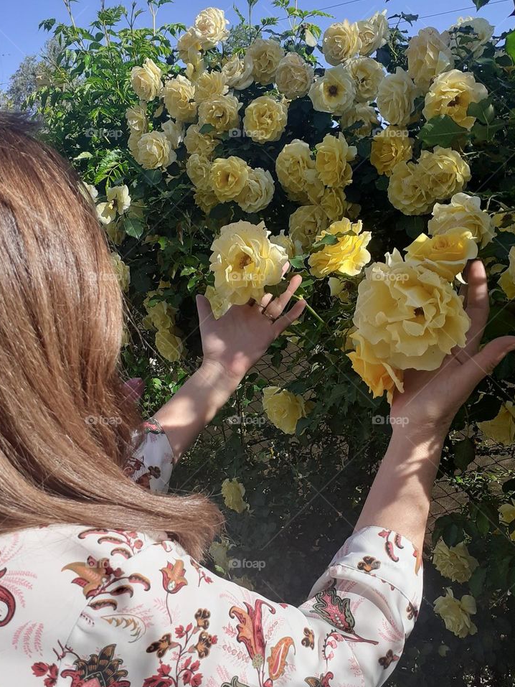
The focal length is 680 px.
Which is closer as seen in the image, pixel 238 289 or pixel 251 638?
pixel 251 638

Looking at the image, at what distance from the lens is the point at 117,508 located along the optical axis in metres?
0.87

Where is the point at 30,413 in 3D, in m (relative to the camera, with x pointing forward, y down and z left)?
(0.84, 0.09, 0.29)

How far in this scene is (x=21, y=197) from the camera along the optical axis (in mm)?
888

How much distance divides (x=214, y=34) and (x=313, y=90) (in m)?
0.64

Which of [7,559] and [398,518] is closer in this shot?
[7,559]

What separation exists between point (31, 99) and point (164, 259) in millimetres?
2115

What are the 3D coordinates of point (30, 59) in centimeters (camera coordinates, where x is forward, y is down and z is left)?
(2257, -934, 750)

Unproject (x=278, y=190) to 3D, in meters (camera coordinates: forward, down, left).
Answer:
(1.90, -0.42, -0.06)

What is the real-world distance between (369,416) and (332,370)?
0.44ft

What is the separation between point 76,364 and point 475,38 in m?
1.35

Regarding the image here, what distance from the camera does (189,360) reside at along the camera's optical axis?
2.36m

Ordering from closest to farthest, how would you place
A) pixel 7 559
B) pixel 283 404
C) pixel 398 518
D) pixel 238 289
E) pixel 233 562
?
pixel 7 559 → pixel 398 518 → pixel 238 289 → pixel 283 404 → pixel 233 562

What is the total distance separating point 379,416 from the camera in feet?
4.69

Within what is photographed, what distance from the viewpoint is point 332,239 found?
134 centimetres

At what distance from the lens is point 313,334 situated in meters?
1.48

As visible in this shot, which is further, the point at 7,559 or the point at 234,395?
the point at 234,395

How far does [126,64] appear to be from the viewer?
9.13 feet

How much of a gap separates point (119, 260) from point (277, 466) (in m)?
0.85

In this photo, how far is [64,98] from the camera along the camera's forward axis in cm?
286

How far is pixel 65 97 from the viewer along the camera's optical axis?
2.84 meters

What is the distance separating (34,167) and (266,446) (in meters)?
1.53

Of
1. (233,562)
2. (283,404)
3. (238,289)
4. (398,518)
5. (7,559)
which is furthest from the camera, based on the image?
(233,562)
